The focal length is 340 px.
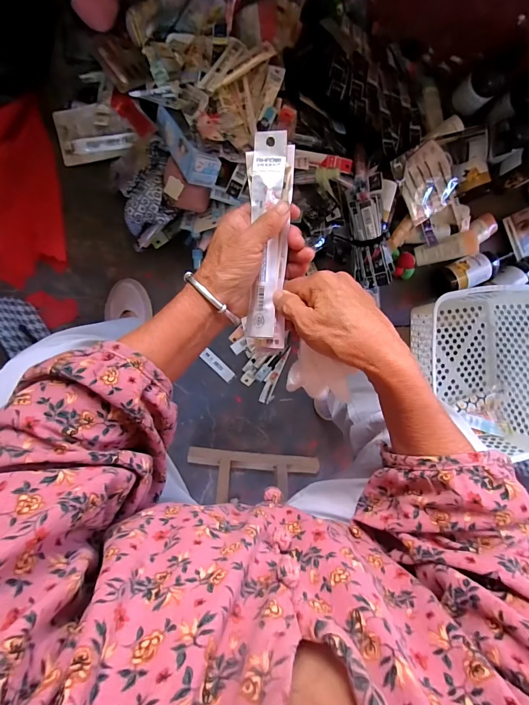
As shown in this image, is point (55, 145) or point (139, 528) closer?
point (139, 528)

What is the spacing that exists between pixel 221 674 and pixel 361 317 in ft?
0.731

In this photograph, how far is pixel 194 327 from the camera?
0.923ft

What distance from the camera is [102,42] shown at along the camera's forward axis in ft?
2.209

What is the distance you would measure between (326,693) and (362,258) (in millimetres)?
661

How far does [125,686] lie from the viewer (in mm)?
142

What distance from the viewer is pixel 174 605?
181 millimetres

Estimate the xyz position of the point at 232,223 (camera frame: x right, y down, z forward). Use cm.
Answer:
(-2.8, -11.1, 29.3)

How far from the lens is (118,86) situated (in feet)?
2.157

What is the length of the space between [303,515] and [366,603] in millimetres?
99

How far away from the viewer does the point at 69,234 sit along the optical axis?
2.354ft

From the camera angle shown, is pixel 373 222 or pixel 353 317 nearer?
pixel 353 317

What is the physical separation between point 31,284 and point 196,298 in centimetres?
63.5

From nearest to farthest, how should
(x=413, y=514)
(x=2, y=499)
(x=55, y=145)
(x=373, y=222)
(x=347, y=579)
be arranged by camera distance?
1. (x=2, y=499)
2. (x=347, y=579)
3. (x=413, y=514)
4. (x=373, y=222)
5. (x=55, y=145)

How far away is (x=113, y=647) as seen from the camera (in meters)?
0.156

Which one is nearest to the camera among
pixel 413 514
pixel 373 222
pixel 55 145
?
pixel 413 514

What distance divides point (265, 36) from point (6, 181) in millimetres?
566

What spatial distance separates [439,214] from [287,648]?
0.805 metres

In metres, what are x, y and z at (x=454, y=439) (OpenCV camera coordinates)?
(0.148, 0.068, 0.264)

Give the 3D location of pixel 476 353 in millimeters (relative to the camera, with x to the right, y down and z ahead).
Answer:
(410, 2, 656)

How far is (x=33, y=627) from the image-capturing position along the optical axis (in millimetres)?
141

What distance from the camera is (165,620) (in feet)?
0.564

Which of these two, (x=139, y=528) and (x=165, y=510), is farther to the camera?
(x=165, y=510)
